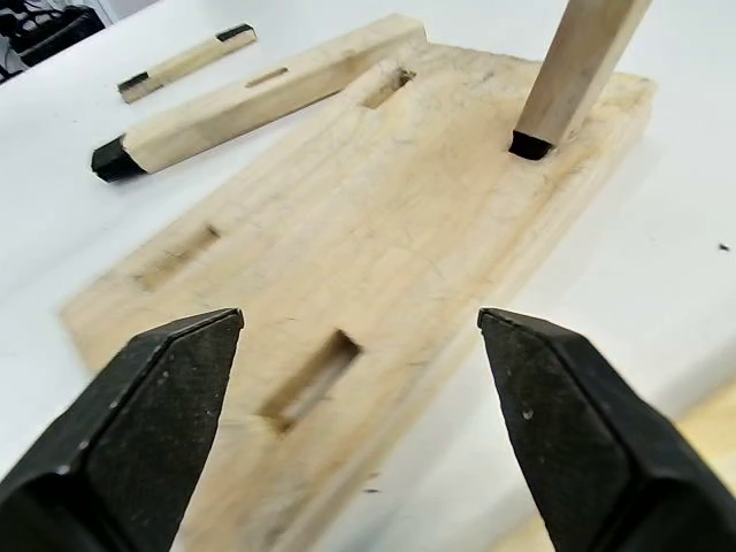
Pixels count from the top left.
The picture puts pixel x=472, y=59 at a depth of 20.0 cm.
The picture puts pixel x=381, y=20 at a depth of 26.1 cm.
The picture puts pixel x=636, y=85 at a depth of 15.9 cm.
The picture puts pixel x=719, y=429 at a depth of 10.1 cm.
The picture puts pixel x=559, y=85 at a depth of 13.4 cm.
